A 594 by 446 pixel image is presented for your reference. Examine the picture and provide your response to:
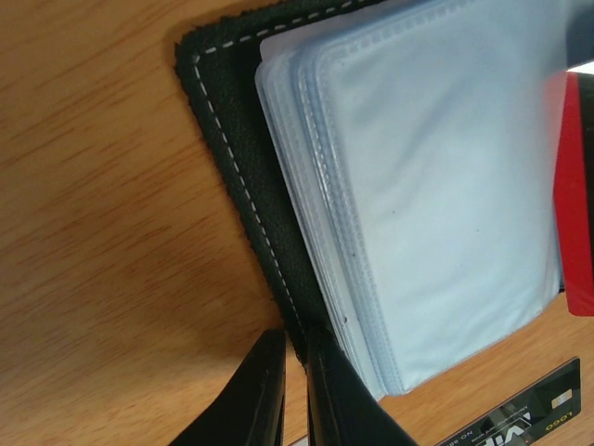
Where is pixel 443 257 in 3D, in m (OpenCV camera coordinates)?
(0.035, 0.009, 0.086)

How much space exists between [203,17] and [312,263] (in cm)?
5.0

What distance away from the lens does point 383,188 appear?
7.1 centimetres

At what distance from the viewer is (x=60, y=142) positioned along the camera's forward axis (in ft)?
0.198

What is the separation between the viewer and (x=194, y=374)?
0.092 meters

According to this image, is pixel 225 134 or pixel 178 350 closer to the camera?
pixel 225 134

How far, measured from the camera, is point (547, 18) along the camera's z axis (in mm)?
69

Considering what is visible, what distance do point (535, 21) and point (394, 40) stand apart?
0.105ft

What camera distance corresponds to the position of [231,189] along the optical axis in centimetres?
7.1

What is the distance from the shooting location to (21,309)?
0.071 m

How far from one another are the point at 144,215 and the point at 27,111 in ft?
0.081

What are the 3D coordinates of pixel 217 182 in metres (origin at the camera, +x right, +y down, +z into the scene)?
(-0.015, -0.007, 0.072)

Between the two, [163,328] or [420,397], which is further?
[420,397]

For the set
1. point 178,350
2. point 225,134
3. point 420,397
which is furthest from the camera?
point 420,397

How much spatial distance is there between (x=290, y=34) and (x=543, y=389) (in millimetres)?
179

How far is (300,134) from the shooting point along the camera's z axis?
62mm

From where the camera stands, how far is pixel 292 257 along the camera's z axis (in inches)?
3.15

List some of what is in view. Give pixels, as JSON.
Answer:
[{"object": "clear sleeves", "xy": [427, 186]}]
